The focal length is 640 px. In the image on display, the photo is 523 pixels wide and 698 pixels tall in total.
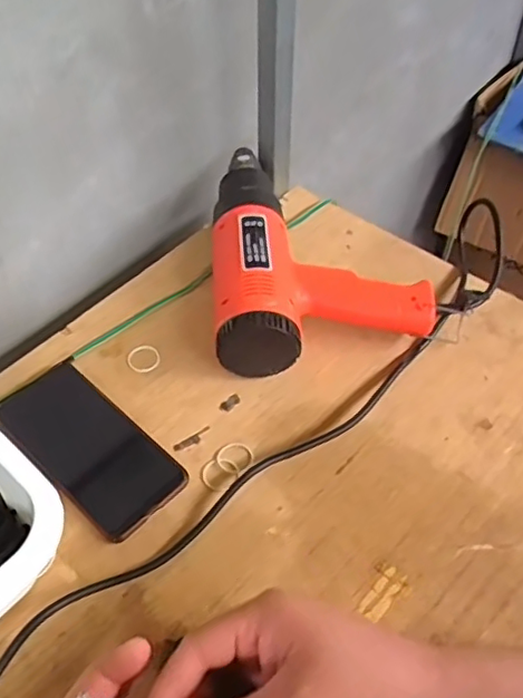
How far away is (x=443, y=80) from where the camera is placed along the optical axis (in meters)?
1.16

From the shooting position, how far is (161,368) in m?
0.57

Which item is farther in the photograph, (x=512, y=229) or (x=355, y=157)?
(x=512, y=229)

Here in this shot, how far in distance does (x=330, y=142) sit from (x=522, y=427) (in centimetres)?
60.2

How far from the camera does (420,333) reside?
563 millimetres

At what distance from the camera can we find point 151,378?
561mm

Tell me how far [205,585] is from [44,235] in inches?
14.47

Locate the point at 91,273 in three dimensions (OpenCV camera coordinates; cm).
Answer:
(-18.2, -8.0, 68.6)

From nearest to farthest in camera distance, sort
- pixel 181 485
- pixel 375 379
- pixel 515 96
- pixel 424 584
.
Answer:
1. pixel 424 584
2. pixel 181 485
3. pixel 375 379
4. pixel 515 96

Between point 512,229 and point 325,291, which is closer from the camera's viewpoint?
point 325,291

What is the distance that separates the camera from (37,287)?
637mm

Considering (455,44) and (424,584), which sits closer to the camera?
(424,584)

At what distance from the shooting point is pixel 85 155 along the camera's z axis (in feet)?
2.01

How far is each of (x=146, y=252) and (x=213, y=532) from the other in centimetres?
37.9

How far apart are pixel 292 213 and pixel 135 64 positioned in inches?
8.66

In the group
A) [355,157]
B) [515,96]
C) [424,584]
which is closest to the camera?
[424,584]

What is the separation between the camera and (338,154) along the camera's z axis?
1017mm

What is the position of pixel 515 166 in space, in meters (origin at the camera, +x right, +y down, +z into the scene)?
(0.464, -0.332, 1.209)

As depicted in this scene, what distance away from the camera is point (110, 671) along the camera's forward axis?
0.33 meters

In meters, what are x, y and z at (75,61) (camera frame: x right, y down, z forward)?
(-0.160, -0.245, 0.560)

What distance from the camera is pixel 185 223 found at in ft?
2.52

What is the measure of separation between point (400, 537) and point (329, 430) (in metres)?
0.11

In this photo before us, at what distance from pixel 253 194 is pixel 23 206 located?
0.21 metres
